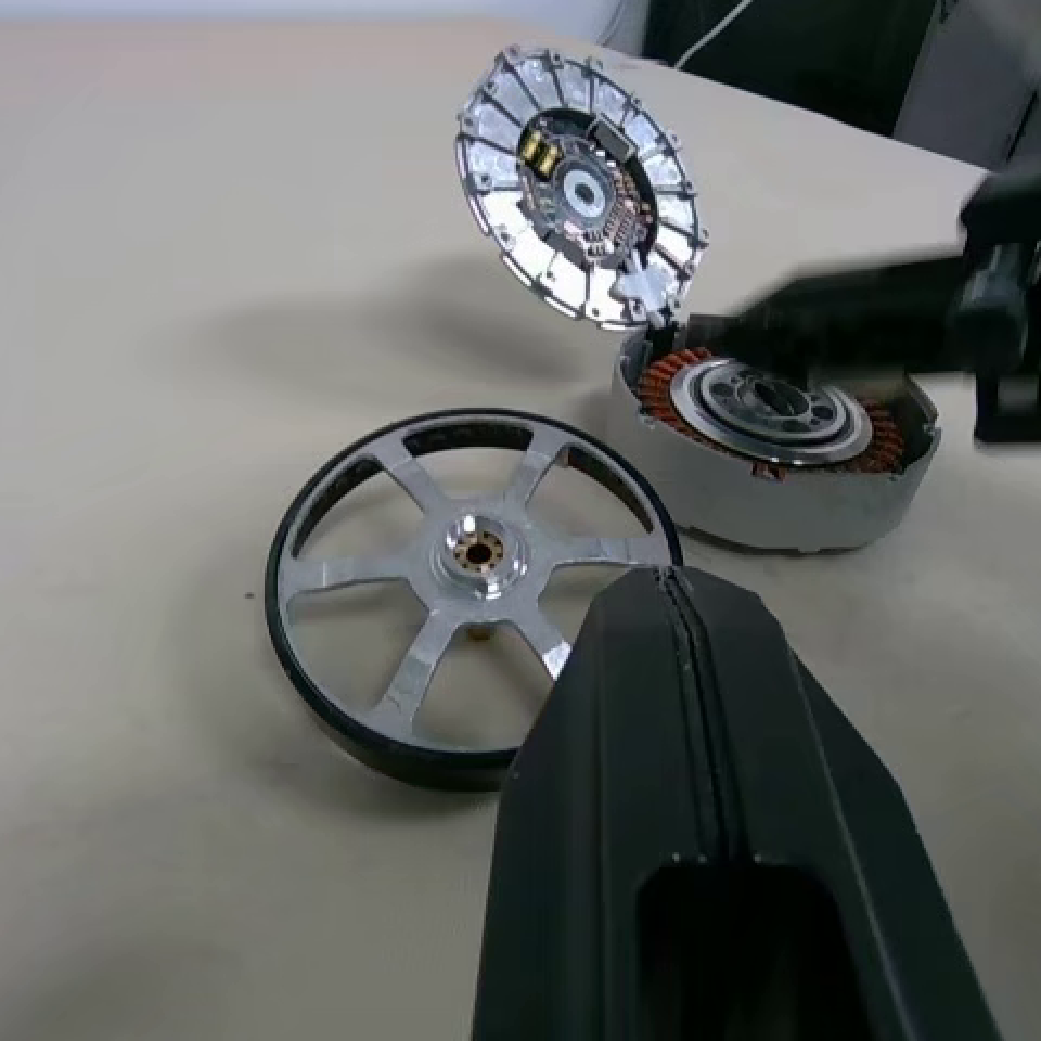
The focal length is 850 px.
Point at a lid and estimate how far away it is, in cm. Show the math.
Location: (582, 194)
Opposite edges: (477, 87), (684, 294)
Span in pixels = √((684 − 477)² + (294 − 87)²) = 293 px
True span ≈ 8.6 cm
Depth = focal length × true span / span in pixels = 850 × 8.6 / 293 = 24.9 cm
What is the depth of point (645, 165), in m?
0.272
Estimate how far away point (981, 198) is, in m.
0.169
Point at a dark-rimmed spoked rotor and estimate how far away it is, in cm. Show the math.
Location: (476, 562)
Opposite edges: (328, 723), (572, 427)
Span in pixels = √((572 − 328)² + (723 − 427)²) = 384 px
True span ≈ 8.2 cm
Depth = focal length × true span / span in pixels = 850 × 8.2 / 384 = 18.2 cm
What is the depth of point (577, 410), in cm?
27.3
